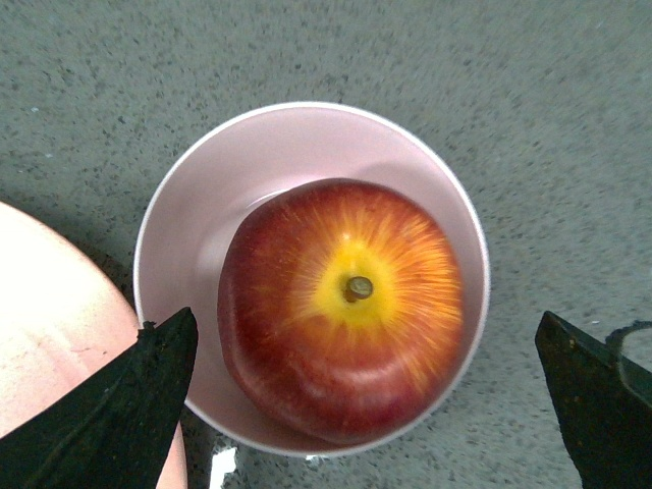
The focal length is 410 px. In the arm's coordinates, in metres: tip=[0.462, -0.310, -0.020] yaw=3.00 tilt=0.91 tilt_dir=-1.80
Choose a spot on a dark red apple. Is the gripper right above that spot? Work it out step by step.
Dark red apple: pixel (341, 306)
Where the gripper would land: (365, 324)
Offset right in the picture ≈ -0.007 m
Offset up in the picture ≈ 0.004 m
Picture right, in the arm's axes = (cos(yaw), sin(yaw)) = (cos(3.00), sin(3.00)) = (-0.990, 0.141)
Picture up, in the arm's axes = (-sin(yaw), cos(yaw)) = (-0.141, -0.990)
Move = offset right × picture right + offset up × picture up = -0.007 × (-0.990, 0.141) + 0.004 × (-0.141, -0.990) = (0.006, -0.005) m
Target = tip + move = (0.462, -0.310) + (0.006, -0.005) = (0.468, -0.315) m
Distance to move = √(0.006² + (-0.005)²) = 0.008 m
Lined up (within 0.02 m)? 0.008 < 0.02, so yes
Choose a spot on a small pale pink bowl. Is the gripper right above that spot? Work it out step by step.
Small pale pink bowl: pixel (203, 203)
Where the gripper would land: (365, 324)
Offset right in the picture ≈ -0.051 m
Offset up in the picture ≈ 0.049 m
Picture right, in the arm's axes = (cos(yaw), sin(yaw)) = (cos(3.00), sin(3.00)) = (-0.990, 0.141)
Picture up, in the arm's axes = (-sin(yaw), cos(yaw)) = (-0.141, -0.990)
Move = offset right × picture right + offset up × picture up = -0.051 × (-0.990, 0.141) + 0.049 × (-0.141, -0.990) = (0.044, -0.056) m
Target = tip + move = (0.462, -0.310) + (0.044, -0.056) = (0.506, -0.366) m
Distance to move = √(0.044² + (-0.056)²) = 0.071 m
Lined up (within 0.02 m)? 0.071 ≥ 0.02, so no
